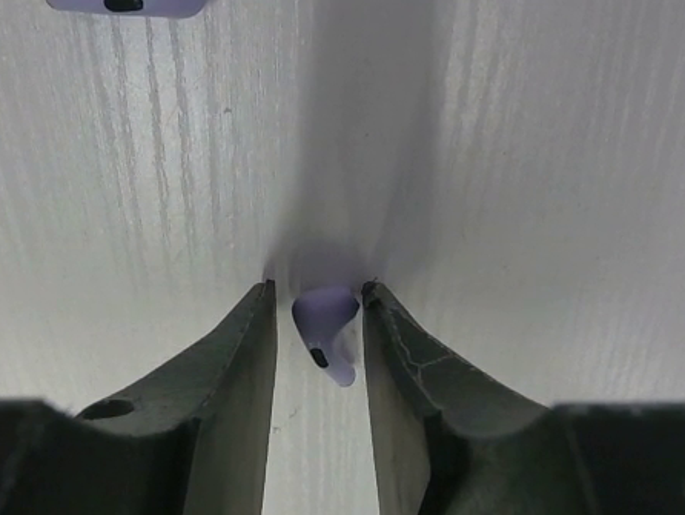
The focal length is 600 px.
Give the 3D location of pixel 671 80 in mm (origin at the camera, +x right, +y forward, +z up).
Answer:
(68, 122, 36)

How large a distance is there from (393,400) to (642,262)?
0.289ft

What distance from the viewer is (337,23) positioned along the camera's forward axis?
0.117 meters

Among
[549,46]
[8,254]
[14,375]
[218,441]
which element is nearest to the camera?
[218,441]

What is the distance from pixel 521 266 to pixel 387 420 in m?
0.067

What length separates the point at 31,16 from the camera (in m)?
0.117

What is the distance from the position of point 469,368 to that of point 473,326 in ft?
0.214

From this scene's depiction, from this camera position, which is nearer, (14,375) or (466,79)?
(466,79)

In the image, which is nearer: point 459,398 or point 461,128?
point 459,398

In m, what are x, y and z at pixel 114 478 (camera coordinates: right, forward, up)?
(-0.016, 0.044, -0.016)

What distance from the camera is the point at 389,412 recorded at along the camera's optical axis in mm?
94

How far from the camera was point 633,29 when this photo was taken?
0.384 ft

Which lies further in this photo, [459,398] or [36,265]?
[36,265]

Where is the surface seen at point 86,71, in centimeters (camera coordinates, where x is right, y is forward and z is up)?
(-5.4, 12.3, 3.9)

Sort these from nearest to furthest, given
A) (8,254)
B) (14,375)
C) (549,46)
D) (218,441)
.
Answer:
(218,441), (549,46), (8,254), (14,375)

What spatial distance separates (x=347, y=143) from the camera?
131 mm

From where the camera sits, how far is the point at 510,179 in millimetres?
135

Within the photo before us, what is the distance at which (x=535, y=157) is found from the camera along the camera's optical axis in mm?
132

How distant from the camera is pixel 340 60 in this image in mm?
121

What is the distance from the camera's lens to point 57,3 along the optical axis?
4.41 inches

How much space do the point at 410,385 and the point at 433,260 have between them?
0.065 m

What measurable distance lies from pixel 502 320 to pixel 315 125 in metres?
0.070

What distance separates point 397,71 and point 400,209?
1.27 inches
